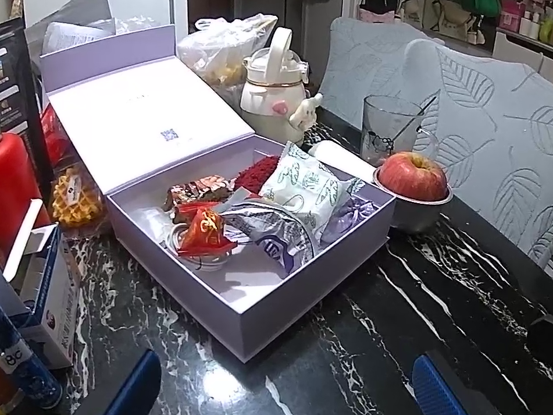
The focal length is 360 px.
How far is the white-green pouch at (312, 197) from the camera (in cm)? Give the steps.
Real size ≈ 7.7 cm
Edge pixels: (276, 168), (333, 215)
Size in pixels = √((333 − 276)² + (215 − 168)²) = 74 px
Distance = focal length × real size / size in pixels = 360 × 7.7 / 74 = 37.5 cm
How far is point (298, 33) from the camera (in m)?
2.58
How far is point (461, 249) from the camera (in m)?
0.39
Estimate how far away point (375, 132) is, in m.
0.45
